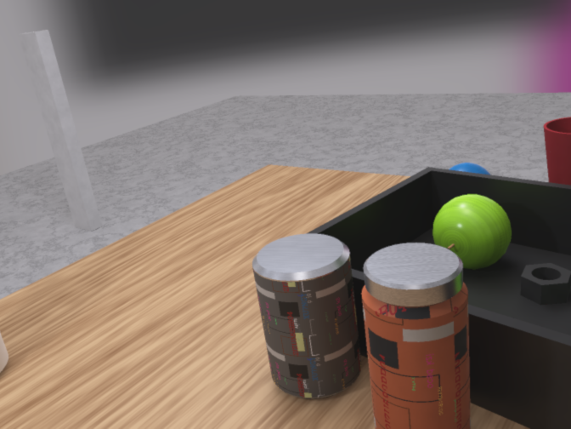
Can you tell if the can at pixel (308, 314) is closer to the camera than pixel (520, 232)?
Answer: yep
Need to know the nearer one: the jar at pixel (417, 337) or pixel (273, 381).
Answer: the jar at pixel (417, 337)
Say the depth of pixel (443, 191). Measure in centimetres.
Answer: 66.3 cm
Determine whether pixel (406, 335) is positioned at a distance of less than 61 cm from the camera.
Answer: yep
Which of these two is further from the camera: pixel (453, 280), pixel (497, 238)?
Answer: pixel (497, 238)
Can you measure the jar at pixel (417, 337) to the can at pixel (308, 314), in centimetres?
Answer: 9.6 cm
